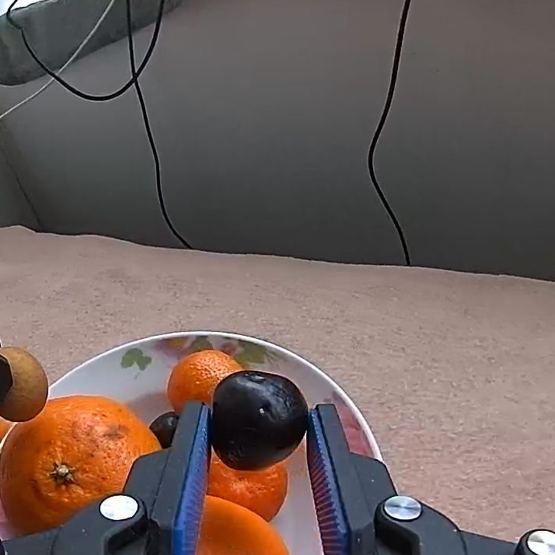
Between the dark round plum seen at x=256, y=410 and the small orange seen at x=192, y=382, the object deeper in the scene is the small orange.
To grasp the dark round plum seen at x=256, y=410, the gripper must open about 2.4 cm.
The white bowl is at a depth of 23.0 cm.
